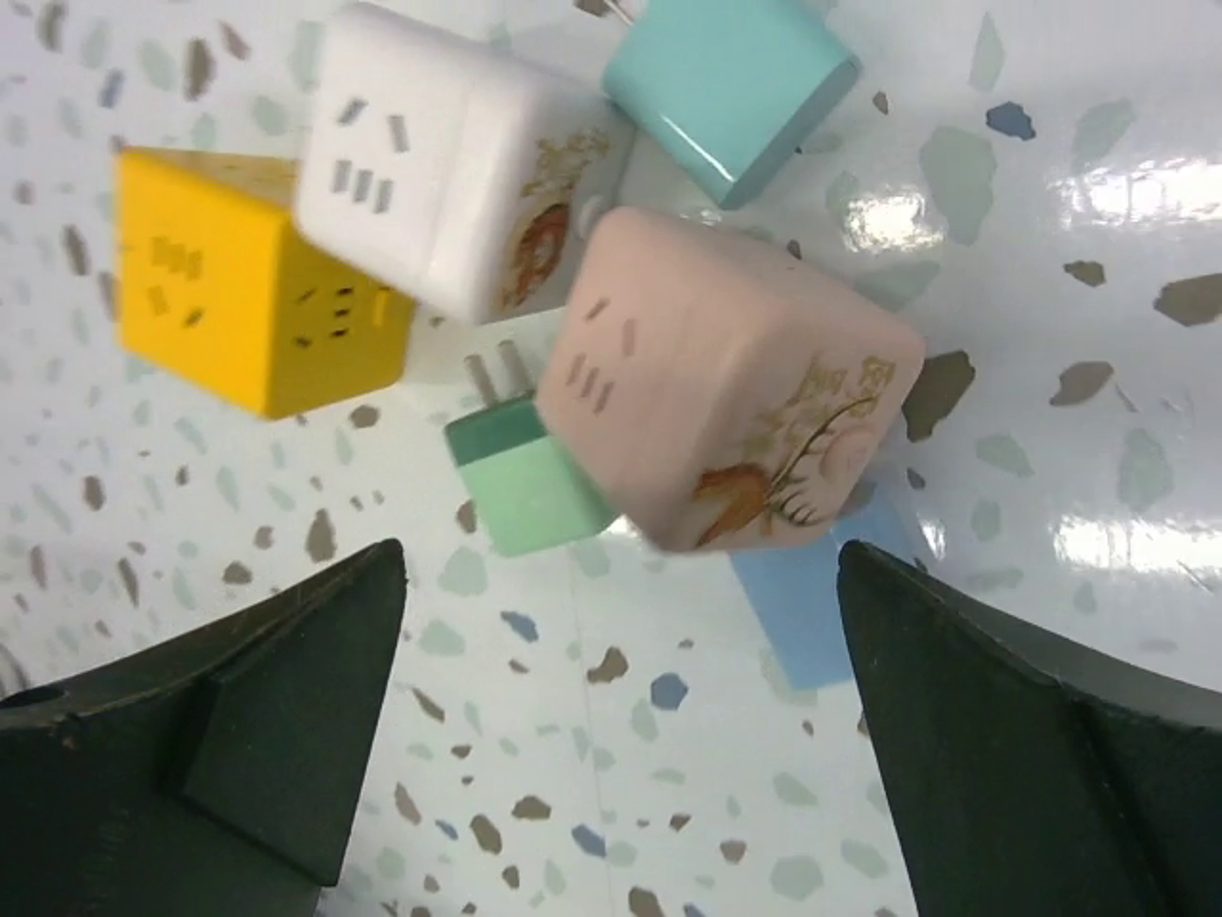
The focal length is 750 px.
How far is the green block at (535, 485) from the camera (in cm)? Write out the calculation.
Actual span ~ 3.1 cm
Edge pixels: (522, 446), (555, 545)
Apparent span = sqrt((555 - 522)**2 + (545 - 446)**2) = 104 px
Depth = focal length * actual span / apparent span = 750 * 3.1 / 104 = 22.4 cm
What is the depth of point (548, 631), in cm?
26.3
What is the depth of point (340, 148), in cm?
16.9
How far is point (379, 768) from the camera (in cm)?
32.3
